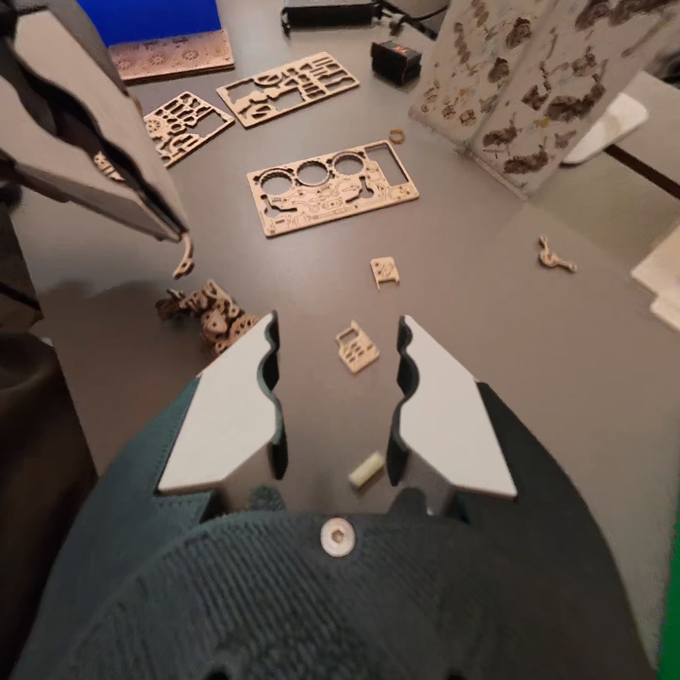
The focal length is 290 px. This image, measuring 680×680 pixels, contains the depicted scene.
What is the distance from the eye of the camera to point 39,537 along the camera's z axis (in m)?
0.181

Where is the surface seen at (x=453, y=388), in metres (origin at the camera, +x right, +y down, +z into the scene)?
(0.035, 0.015, 0.087)

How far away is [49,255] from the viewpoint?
27.3cm

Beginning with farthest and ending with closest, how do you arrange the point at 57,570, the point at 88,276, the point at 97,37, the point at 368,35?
the point at 368,35, the point at 88,276, the point at 97,37, the point at 57,570

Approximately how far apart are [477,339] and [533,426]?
3.00 inches

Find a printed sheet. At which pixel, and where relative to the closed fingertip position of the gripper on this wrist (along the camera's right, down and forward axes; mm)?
[522,92], offset (170, -216, 112)

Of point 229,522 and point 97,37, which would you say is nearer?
point 229,522

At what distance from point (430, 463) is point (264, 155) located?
0.369 meters

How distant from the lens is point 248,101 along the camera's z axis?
0.358 m

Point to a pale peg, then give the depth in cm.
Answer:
[366,474], 19.3 cm

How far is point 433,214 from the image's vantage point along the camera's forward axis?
292mm

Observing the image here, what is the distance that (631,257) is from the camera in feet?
0.884

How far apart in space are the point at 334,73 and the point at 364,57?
0.196ft

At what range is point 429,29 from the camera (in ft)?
1.411

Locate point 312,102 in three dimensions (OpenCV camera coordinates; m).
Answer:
(-0.034, -0.299, 0.359)

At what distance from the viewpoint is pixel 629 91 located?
0.366 meters

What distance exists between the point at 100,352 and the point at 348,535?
0.273 m

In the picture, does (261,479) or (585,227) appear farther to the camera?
(585,227)

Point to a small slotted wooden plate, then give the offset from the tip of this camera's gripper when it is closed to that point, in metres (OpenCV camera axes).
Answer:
(357, 349), offset (0.014, 0.022, 0.082)

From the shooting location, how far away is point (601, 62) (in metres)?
0.223

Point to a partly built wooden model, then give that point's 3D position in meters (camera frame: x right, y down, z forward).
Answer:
[209, 316], at (-0.101, -0.018, 0.221)
